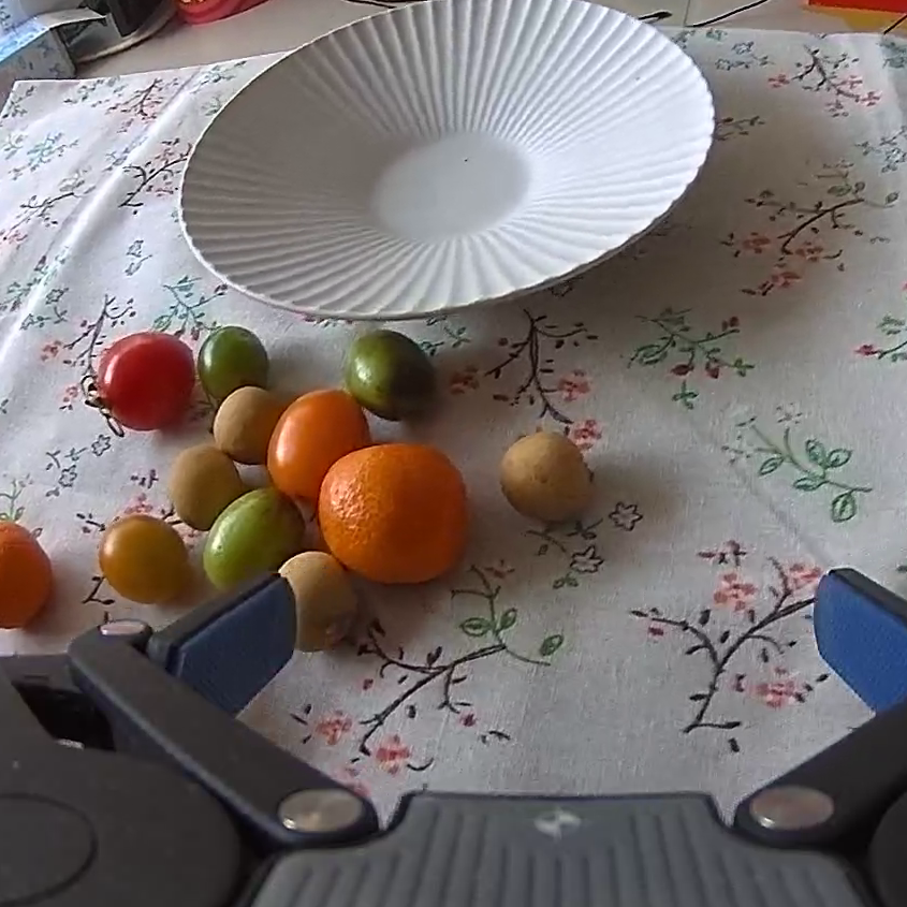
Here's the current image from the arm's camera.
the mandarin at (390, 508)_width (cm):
4
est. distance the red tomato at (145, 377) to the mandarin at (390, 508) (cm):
12
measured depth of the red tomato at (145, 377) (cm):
26
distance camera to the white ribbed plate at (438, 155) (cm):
33
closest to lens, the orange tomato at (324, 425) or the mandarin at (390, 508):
mandarin
